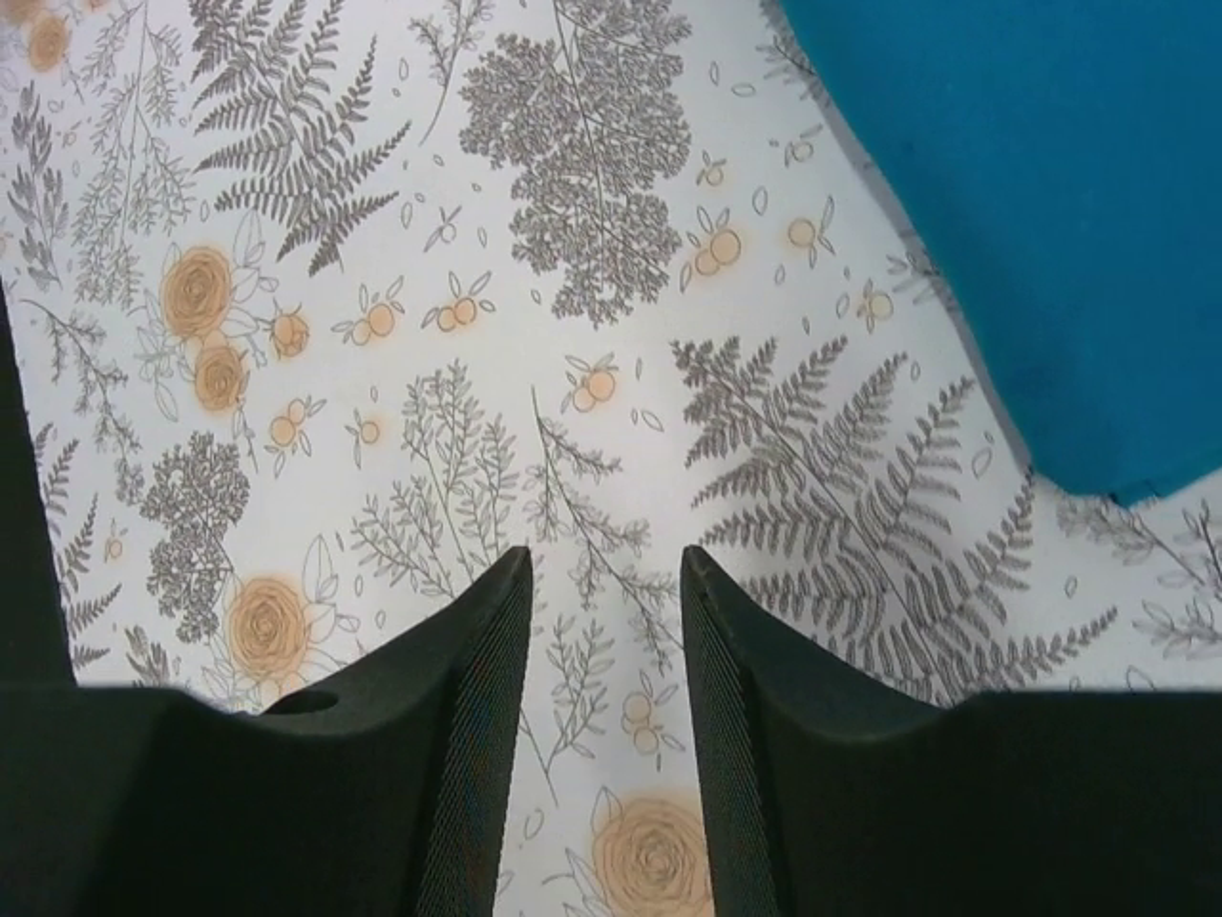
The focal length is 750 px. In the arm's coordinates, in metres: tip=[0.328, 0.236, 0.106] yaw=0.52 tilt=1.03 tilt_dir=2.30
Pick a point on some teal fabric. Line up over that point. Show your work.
Teal fabric: pixel (1041, 134)
Where the gripper would land: (703, 562)
Error right in the image ≈ 0.097 m
Error up in the image ≈ 0.113 m
Image right, in the arm's axes = (cos(yaw), sin(yaw)) = (cos(0.52), sin(0.52)) = (0.868, 0.497)
Image up, in the arm's axes = (-sin(yaw), cos(yaw)) = (-0.497, 0.868)
Move = error right * image right + error up * image up = 0.097 * (0.868, 0.497) + 0.113 * (-0.497, 0.868) = (0.028, 0.146) m
Goal = tip + move = (0.328, 0.236) + (0.028, 0.146) = (0.356, 0.382) m
Distance to move = sqrt(0.028^2 + 0.146^2) = 0.149 m
Lined up before moving (within 0.02 m)? 0.149 >= 0.02, so no
